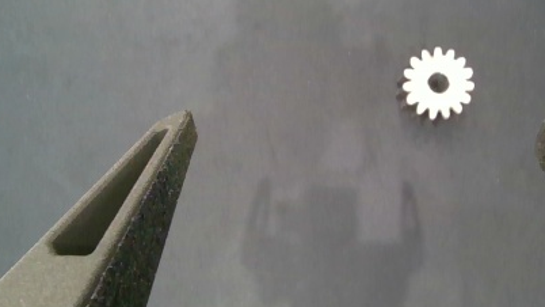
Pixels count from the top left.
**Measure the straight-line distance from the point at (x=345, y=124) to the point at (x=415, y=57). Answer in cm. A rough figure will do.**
7 cm

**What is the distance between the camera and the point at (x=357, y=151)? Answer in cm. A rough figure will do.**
33 cm

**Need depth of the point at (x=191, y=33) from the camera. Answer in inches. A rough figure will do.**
14 in

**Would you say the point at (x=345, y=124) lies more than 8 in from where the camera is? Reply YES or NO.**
YES

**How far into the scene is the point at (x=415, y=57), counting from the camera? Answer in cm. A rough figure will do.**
30 cm

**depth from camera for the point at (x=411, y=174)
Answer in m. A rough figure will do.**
0.32 m

